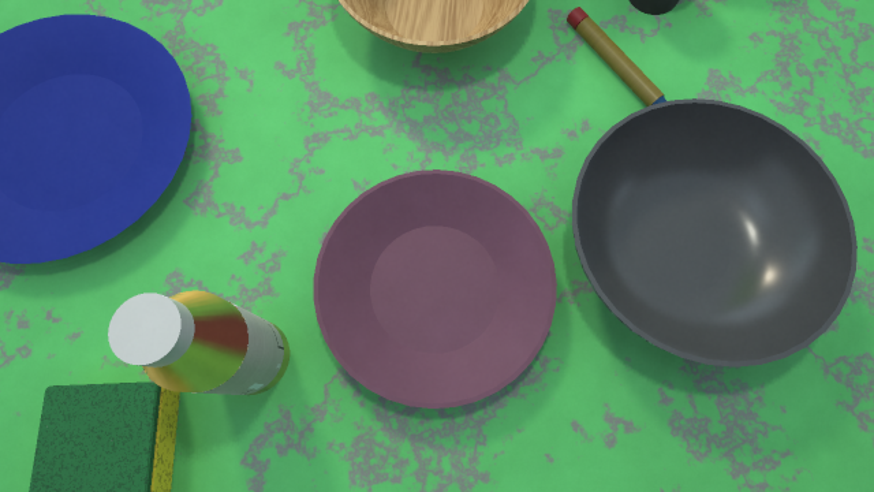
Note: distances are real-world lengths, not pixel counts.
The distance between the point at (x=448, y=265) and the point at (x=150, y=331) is 19.3 centimetres.
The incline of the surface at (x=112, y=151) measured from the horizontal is 0 deg.
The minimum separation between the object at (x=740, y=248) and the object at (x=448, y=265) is 1.7 centimetres.
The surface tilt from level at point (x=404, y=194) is 33 deg.
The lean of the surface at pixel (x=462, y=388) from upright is 57 deg.
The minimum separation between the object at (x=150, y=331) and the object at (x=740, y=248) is 18.9 centimetres.
